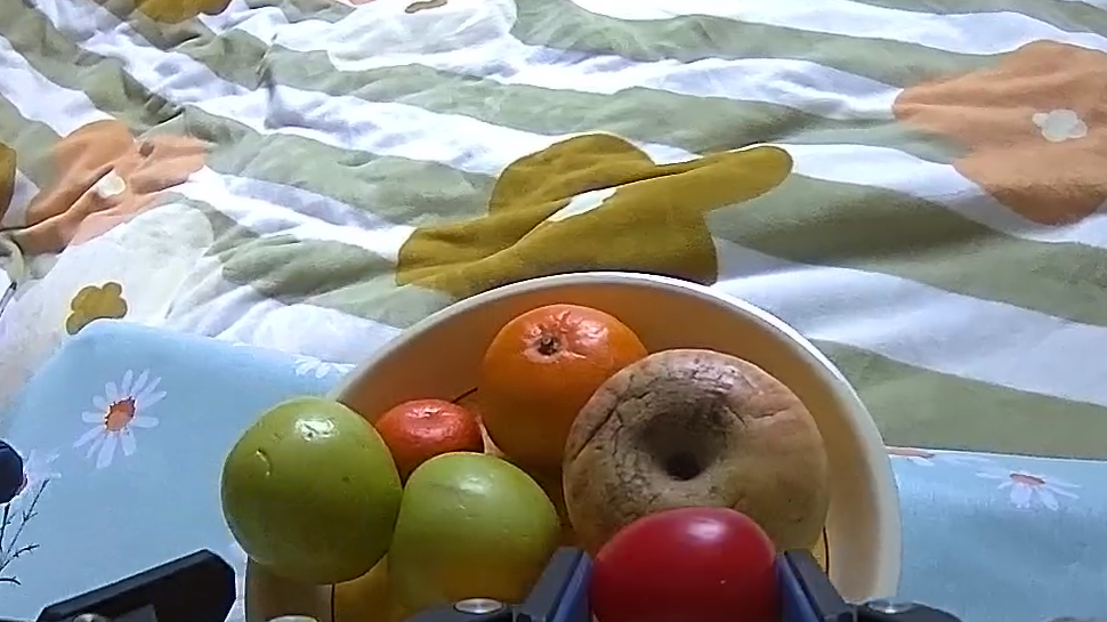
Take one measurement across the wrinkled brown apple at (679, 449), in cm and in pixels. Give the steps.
Physical size ≈ 6.8 cm
Opposite edges: (565, 450), (824, 448)
Apparent size = sqrt((824 - 565)^2 + (450 - 448)^2) = 259 px
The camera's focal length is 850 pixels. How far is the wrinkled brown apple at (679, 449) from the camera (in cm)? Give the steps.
Distance = focal length * physical size / apparent size = 850 * 6.8 / 259 = 22.3 cm
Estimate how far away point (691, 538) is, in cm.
13.2
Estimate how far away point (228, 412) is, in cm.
32.8
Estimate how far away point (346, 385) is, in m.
0.283
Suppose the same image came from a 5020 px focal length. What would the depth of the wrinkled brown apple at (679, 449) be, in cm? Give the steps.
Distance = focal length * physical size / apparent size = 5020 * 6.8 / 259 = 131.8 cm
